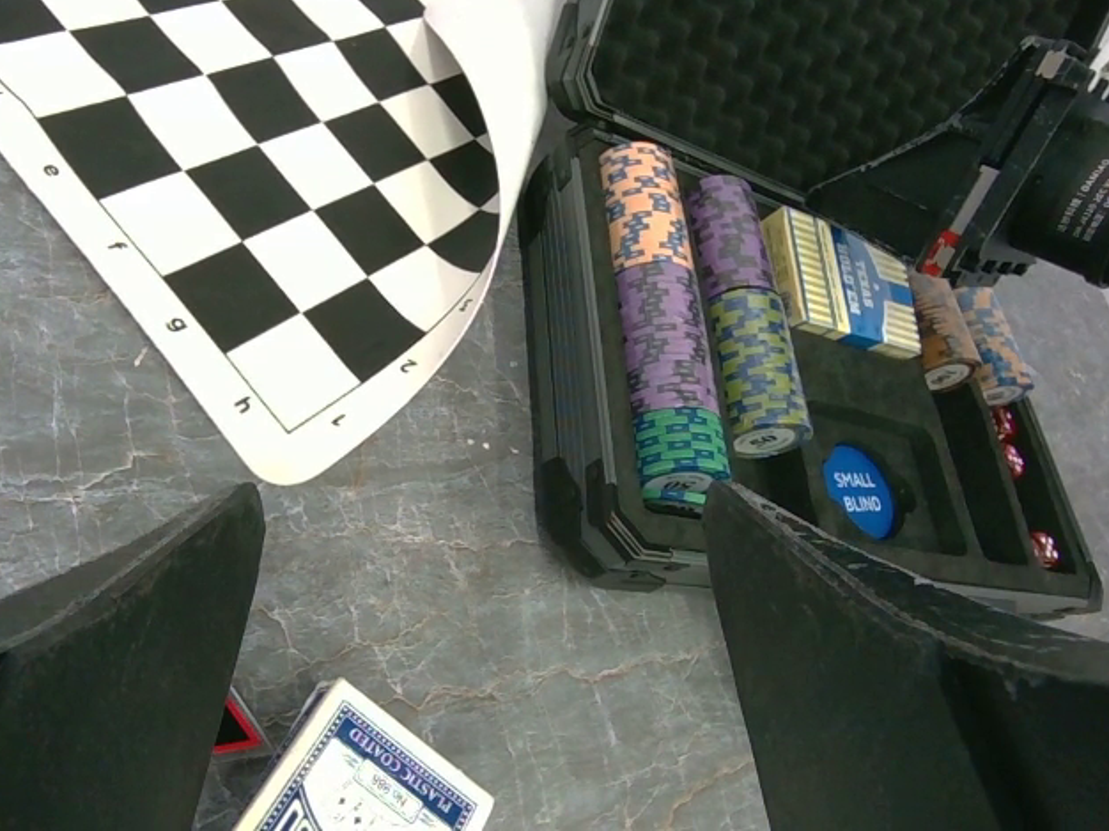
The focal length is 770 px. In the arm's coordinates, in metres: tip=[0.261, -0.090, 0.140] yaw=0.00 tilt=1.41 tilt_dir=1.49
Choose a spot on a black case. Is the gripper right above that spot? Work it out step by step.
Black case: at (962, 543)
Going straight down, the gripper lands at: (294, 638)
Gap right in the image ≈ 0.304 m
Gap up in the image ≈ 0.064 m
Image right, in the arm's axes = (cos(yaw), sin(yaw)) = (cos(0.00), sin(0.00)) = (1.000, 0.000)
Image up, in the arm's axes = (-sin(yaw), cos(yaw)) = (0.000, 1.000)
Move = gap right * image right + gap up * image up = 0.304 * (1.000, 0.000) + 0.064 * (0.000, 1.000) = (0.304, 0.064) m
Target = tip + move = (0.261, -0.090) + (0.304, 0.064) = (0.565, -0.026) m
Distance to move = sqrt(0.304^2 + 0.064^2) = 0.311 m
Lined up (within 0.02 m)? 0.311 >= 0.02, so no
